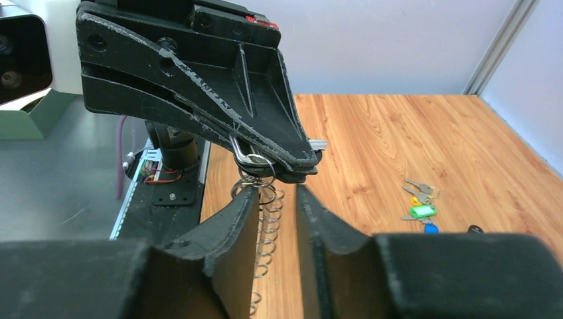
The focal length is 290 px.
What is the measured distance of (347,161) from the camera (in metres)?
0.575

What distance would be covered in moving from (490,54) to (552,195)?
1.316 feet

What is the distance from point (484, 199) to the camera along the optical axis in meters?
0.522

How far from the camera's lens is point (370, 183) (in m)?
0.537

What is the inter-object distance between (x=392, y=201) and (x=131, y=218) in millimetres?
443

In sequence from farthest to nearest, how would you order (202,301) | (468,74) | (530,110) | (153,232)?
(468,74) > (530,110) > (153,232) > (202,301)

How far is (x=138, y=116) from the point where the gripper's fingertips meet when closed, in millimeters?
81

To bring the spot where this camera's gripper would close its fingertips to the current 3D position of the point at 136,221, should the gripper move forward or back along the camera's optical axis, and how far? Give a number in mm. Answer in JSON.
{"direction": "forward", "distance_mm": 300}

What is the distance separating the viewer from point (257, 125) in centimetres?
13.4

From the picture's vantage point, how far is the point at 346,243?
74 millimetres

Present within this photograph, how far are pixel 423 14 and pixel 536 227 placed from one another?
504mm

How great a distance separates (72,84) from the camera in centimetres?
16.0

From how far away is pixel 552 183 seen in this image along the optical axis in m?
0.560

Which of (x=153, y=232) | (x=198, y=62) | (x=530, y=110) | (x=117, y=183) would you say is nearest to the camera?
(x=198, y=62)

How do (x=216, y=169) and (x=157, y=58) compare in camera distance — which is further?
(x=216, y=169)

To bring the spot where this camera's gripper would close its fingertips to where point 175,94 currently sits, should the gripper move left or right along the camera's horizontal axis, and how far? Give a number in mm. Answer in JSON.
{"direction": "left", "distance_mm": 45}

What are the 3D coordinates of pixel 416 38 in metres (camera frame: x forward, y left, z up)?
(0.708, -0.346, 0.299)

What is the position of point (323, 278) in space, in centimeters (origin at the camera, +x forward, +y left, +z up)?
(6.0, -0.9, -2.5)

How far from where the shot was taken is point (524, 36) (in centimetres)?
67.3

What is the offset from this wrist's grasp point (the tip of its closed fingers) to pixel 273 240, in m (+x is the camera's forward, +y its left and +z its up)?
(0.295, 0.002, -0.111)

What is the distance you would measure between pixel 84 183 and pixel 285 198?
1.172 ft

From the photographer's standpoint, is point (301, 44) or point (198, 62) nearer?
point (198, 62)

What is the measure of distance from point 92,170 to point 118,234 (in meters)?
0.164

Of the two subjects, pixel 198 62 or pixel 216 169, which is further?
pixel 216 169

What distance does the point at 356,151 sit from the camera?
59.8cm

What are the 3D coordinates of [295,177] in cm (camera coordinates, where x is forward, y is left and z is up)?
(13.4, -0.8, -0.9)

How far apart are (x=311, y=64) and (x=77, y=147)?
56.2cm
